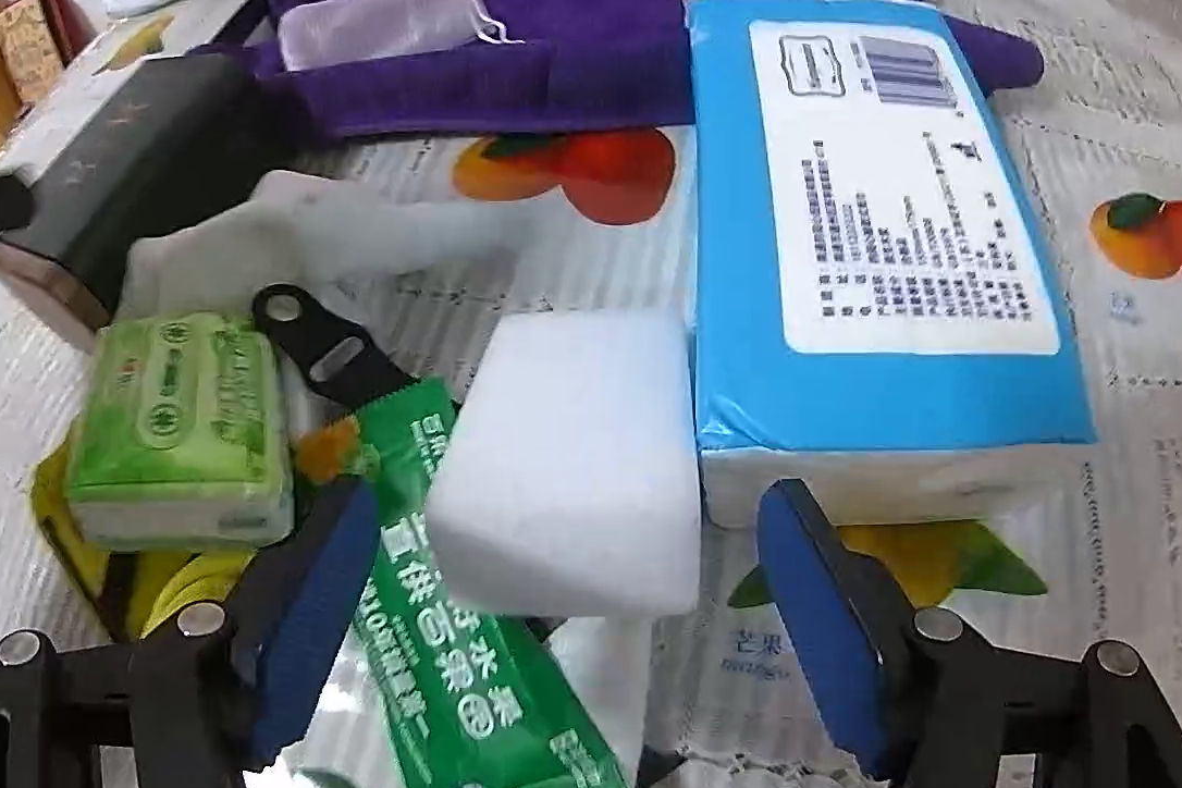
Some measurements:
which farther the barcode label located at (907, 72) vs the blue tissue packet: the barcode label
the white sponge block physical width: 48 mm
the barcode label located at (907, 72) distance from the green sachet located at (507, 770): 208 mm
